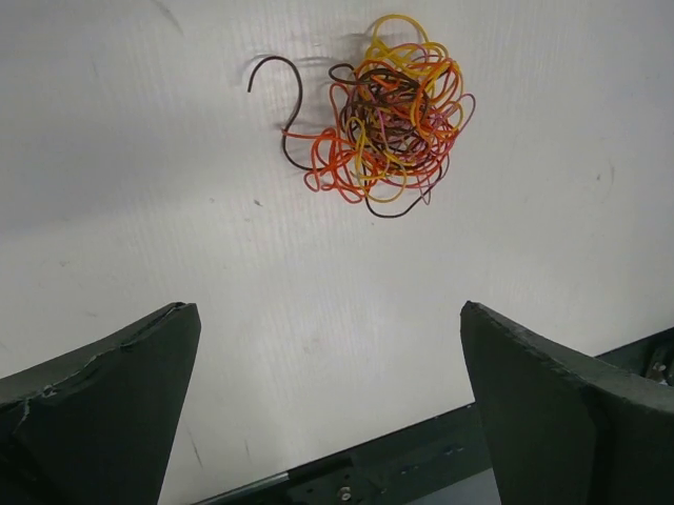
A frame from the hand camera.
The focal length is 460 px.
The distance from the camera to point 110,259 is 29.2 cm.
The distance from the camera to point 552,271 is 44.6 cm.
The distance from the camera to point 512,147 is 36.4 cm.
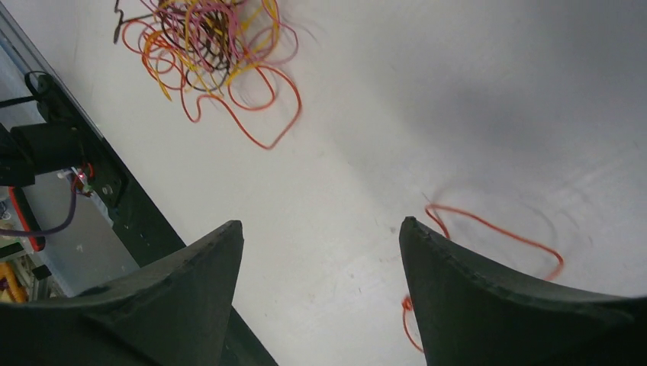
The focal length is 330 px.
The distance from the camera to point 143,261 is 46.8 cm.
The distance from the camera to point 273,211 is 29.9 cm.
The distance from the camera to point 257,302 is 35.6 cm.
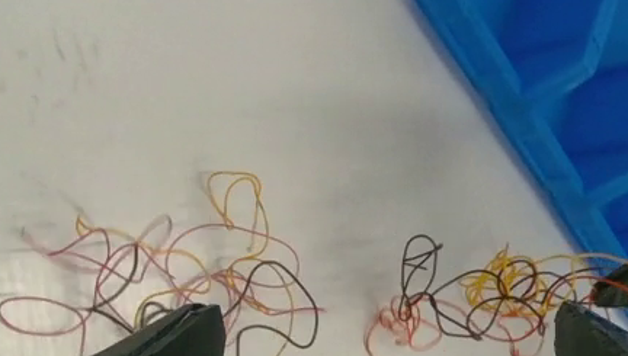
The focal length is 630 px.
The distance from the camera to point 221,249 is 44.5 cm.
The distance from the camera to point 579,41 is 61.2 cm.
The distance from the camera to point 556,12 is 67.1 cm.
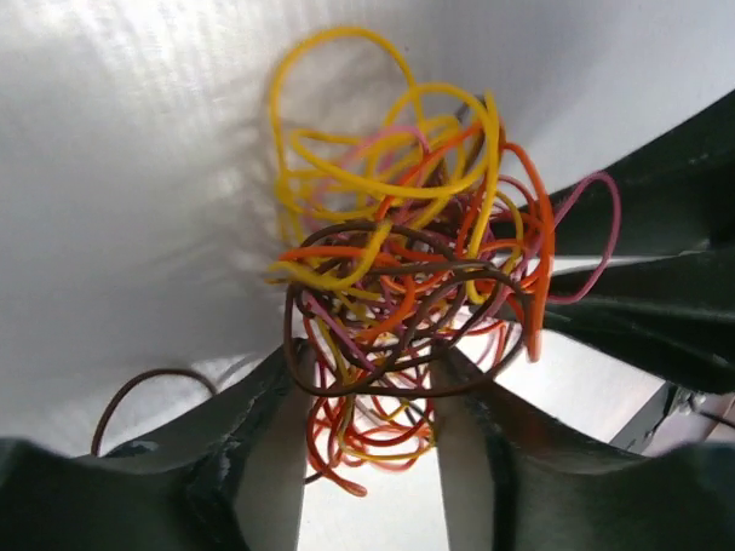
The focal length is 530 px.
The distance from the camera to point 28,305 is 11.2 cm.
The distance from the camera to point 104,231 is 11.5 cm.
The distance from the camera to point 682,205 is 14.1 cm.
